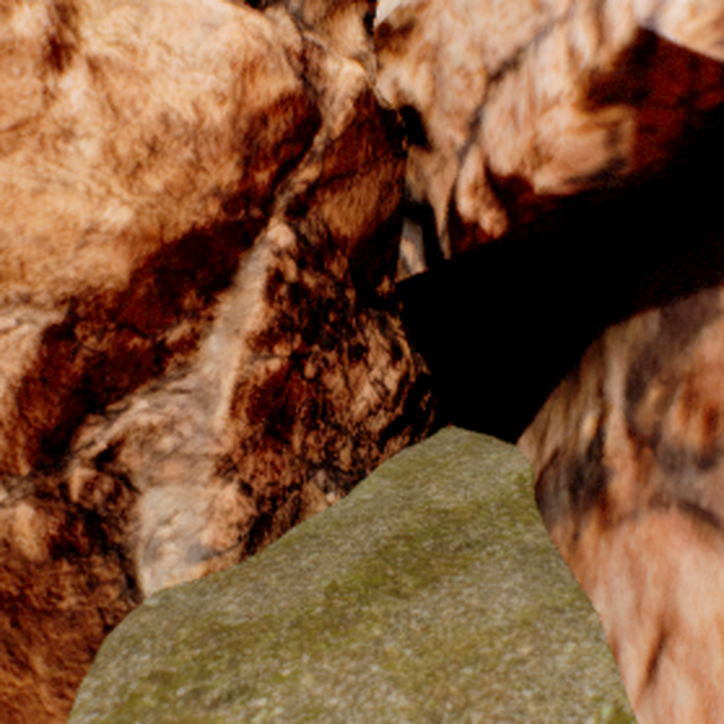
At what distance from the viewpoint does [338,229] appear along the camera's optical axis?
8.99m

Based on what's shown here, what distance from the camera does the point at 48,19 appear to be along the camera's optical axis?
6.57 meters

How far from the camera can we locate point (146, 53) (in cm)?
709

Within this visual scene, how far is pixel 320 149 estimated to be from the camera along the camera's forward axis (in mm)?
8290

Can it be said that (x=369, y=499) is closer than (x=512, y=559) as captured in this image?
No

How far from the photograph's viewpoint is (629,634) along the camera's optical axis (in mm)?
6346

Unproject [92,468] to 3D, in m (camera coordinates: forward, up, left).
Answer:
(8.24, -1.09, 2.68)

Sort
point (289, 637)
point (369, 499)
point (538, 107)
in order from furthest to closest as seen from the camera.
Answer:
point (369, 499) > point (289, 637) > point (538, 107)

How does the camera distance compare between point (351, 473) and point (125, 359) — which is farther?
point (351, 473)

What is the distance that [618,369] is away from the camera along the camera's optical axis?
25.4 feet

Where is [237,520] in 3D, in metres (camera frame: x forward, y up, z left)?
(8.82, -1.73, 1.33)

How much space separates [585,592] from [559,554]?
863mm

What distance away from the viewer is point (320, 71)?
8.13 m

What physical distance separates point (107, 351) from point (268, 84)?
9.41 ft

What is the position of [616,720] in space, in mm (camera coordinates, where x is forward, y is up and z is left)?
(5968, -2680, -1896)

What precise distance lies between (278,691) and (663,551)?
332 cm

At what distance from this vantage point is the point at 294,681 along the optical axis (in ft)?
22.6

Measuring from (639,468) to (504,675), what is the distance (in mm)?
2036

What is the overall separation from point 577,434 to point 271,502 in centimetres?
344

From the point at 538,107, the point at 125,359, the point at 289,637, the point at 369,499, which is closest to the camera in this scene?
the point at 538,107

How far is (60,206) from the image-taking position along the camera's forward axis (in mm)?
7066

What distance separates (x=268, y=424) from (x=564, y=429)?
3.20 m

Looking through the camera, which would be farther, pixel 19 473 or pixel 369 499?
pixel 369 499
